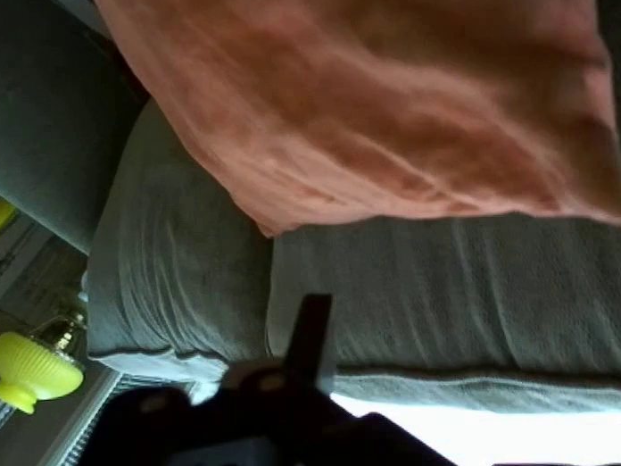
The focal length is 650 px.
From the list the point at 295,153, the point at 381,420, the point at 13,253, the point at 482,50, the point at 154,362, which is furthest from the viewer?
the point at 13,253

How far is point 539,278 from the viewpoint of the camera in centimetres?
32.4

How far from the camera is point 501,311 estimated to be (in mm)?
348

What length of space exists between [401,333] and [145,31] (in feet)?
0.809

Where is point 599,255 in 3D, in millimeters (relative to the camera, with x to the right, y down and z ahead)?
(133, 10, 290)

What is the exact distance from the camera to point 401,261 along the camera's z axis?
429 mm

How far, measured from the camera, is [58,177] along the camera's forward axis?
1187 millimetres

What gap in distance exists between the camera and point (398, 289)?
431 mm

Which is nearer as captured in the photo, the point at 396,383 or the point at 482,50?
the point at 482,50

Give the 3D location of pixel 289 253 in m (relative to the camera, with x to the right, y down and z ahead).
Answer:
(-0.017, 0.019, 0.581)

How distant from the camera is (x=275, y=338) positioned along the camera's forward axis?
61.7 cm

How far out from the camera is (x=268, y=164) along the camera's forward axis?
288mm

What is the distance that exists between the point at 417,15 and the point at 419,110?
33 millimetres

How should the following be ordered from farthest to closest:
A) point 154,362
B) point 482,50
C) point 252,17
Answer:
point 154,362
point 252,17
point 482,50

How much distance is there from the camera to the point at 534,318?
1.076 ft

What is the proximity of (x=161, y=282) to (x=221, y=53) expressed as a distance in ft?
2.015

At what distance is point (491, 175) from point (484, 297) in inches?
6.32

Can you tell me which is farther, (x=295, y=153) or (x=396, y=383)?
(x=396, y=383)

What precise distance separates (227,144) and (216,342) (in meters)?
0.470

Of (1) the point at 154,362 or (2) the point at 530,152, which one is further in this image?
(1) the point at 154,362

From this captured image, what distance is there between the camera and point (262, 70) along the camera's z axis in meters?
0.232

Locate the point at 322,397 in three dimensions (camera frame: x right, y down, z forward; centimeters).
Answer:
(0.2, 2.8, 11.0)

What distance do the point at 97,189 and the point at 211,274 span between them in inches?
22.12
